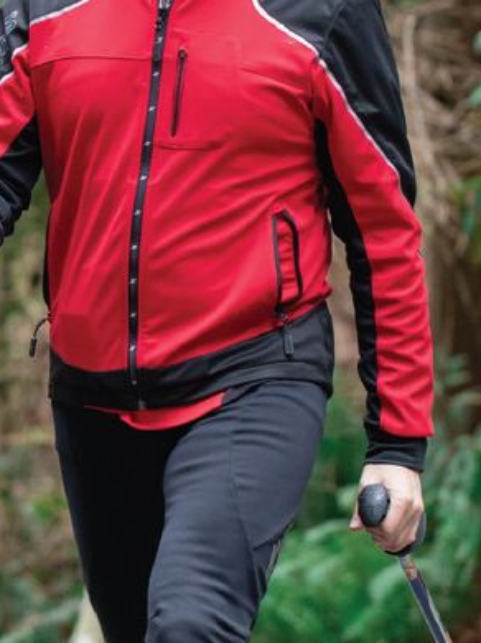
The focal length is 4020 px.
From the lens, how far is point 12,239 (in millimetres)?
24224

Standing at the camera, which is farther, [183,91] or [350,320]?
[350,320]

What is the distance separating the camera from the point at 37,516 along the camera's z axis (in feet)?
83.5

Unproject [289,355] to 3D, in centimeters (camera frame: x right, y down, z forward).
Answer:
(9, 6, 736)

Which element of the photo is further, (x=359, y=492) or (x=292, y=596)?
(x=292, y=596)

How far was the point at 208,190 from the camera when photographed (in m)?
7.25

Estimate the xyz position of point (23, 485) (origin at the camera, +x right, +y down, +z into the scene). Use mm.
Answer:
(-1373, 1038, 25427)

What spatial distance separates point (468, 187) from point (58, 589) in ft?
21.5

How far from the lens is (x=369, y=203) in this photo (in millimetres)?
7512

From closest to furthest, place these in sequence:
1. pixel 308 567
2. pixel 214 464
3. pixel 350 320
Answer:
pixel 214 464 < pixel 308 567 < pixel 350 320

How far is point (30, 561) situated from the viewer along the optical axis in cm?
2511

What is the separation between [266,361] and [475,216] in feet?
39.0

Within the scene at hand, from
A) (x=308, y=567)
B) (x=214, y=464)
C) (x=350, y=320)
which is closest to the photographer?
(x=214, y=464)

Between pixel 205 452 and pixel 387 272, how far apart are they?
0.64 metres

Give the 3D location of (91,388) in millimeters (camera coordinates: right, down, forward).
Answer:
(-276, 124, 7446)

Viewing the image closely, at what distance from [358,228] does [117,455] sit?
2.05 feet

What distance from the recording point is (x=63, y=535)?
25.3 metres

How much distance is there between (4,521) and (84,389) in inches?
697

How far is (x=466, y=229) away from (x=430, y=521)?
4.62ft

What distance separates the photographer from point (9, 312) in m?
24.6

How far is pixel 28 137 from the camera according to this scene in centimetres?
769

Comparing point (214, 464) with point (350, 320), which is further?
point (350, 320)

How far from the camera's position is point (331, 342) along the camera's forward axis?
776cm
